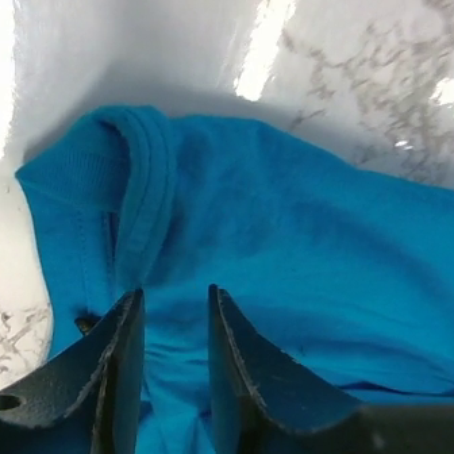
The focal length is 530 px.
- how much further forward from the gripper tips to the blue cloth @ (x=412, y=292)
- 0.7 inches
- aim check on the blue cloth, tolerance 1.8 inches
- no
